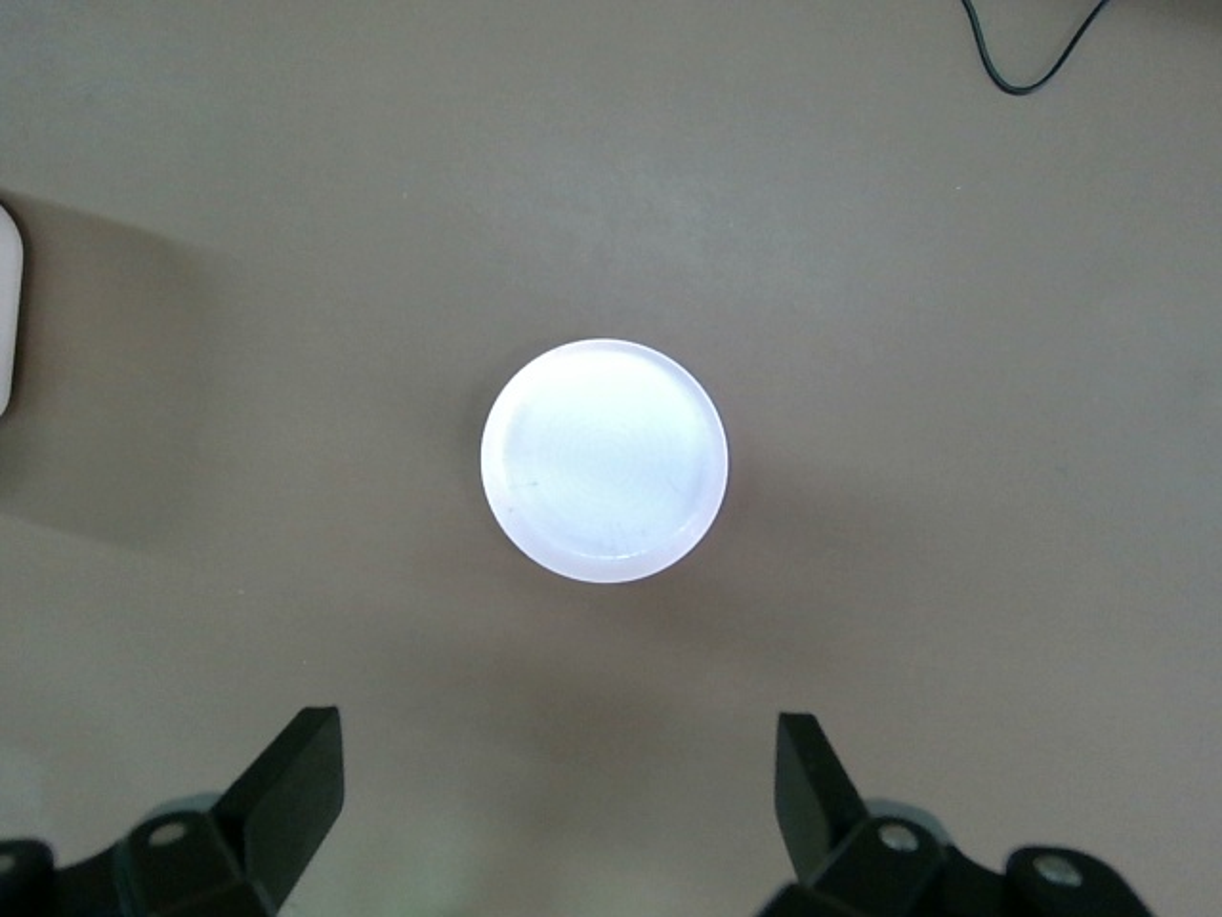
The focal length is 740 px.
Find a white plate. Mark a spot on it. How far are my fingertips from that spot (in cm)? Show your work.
Where the fingertips would meet: at (567, 730), depth ≈ 16.4 cm
White plate: at (604, 459), depth ≈ 56.2 cm
Forward = object depth - fingertip depth = 56.2 - 16.4 = 39.8 cm
Right of the fingertips ≈ 0.2 cm
Down from the fingertips ≈ -6.1 cm
Total distance = √(forward² + right² + down²) = √(39.8² + 0.2² + (-6.1)²) = 40.3 cm
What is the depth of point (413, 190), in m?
0.546
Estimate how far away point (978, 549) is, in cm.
55.9
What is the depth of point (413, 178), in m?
0.545
